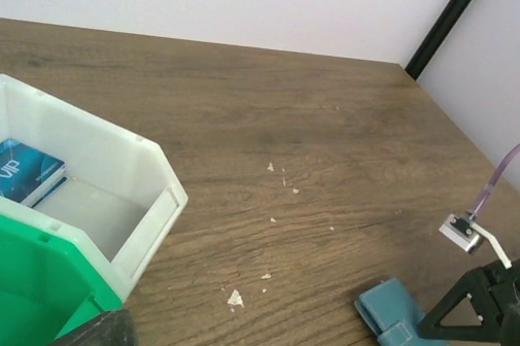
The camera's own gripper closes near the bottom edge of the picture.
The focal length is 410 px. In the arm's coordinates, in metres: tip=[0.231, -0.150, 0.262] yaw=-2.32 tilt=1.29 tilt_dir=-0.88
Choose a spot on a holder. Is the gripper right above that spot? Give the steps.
Holder: pixel (405, 335)
Spot straight below the gripper: below the image
Offset right in the image ≈ 0.193 m
Offset up in the image ≈ 0.144 m
Image right, in the arm's axes = (cos(yaw), sin(yaw)) = (cos(-2.32), sin(-2.32)) = (-0.681, -0.732)
Image up, in the arm's axes = (-sin(yaw), cos(yaw)) = (0.732, -0.681)
Move = offset right × image right + offset up × image up = 0.193 × (-0.681, -0.732) + 0.144 × (0.732, -0.681) = (-0.026, -0.239) m
Target = tip + move = (0.231, -0.150) + (-0.026, -0.239) = (0.205, -0.389) m
Distance to move = √((-0.026)² + (-0.239)²) = 0.240 m
Lined up (within 0.02 m)? 0.240 ≥ 0.02, so no
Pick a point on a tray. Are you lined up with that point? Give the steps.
Tray: pixel (137, 157)
Spot straight below the gripper: below the image
Offset right in the image ≈ -0.092 m
Offset up in the image ≈ 0.233 m
Image right, in the arm's axes = (cos(yaw), sin(yaw)) = (cos(-2.32), sin(-2.32)) = (-0.681, -0.732)
Image up, in the arm's axes = (-sin(yaw), cos(yaw)) = (0.732, -0.681)
Move = offset right × image right + offset up × image up = -0.092 × (-0.681, -0.732) + 0.233 × (0.732, -0.681) = (0.233, -0.091) m
Target = tip + move = (0.231, -0.150) + (0.233, -0.091) = (0.464, -0.241) m
Distance to move = √(0.233² + (-0.091)²) = 0.250 m
Lined up (within 0.02 m)? 0.250 ≥ 0.02, so no
